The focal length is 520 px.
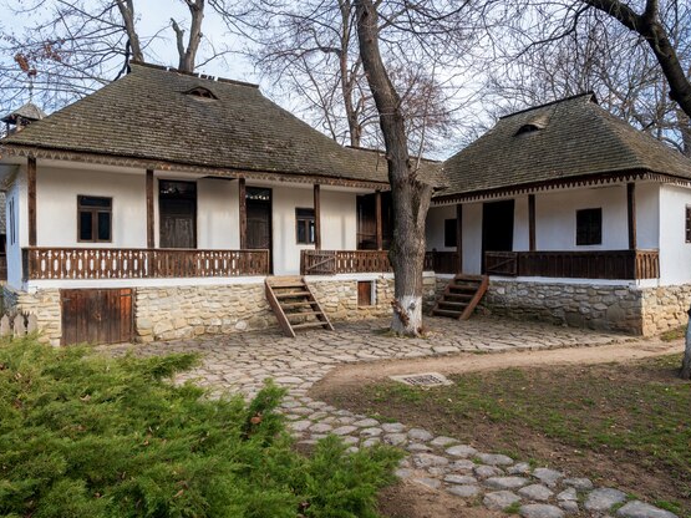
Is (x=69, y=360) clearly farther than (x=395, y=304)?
No

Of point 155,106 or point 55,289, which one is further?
point 155,106

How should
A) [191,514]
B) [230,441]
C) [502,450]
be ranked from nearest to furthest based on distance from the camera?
[191,514], [230,441], [502,450]

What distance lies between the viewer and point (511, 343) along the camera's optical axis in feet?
35.0

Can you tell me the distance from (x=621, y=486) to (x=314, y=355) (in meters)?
6.20

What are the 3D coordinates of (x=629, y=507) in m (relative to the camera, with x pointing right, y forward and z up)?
(1.94, 3.49, -1.70)

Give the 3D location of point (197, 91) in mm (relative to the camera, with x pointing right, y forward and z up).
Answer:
(-4367, 15476, 4945)

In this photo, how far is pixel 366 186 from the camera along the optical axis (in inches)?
589

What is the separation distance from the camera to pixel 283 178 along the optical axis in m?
13.5

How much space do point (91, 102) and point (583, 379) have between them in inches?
484

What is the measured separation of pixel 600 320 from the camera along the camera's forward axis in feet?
41.6

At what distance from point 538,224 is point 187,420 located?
1429 centimetres

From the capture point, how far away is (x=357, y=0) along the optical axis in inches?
432

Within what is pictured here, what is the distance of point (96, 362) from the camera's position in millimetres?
2964

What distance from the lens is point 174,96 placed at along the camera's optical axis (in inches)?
585

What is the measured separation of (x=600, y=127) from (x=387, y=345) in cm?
908

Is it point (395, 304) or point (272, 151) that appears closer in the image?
point (395, 304)

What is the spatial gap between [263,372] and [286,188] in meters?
8.48

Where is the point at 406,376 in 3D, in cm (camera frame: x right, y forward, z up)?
(89, 755, -172)

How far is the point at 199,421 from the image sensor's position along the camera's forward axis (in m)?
2.83

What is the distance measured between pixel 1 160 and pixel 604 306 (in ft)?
46.5

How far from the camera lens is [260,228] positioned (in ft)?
50.2

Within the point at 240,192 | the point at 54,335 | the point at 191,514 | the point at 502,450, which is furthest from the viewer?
the point at 240,192
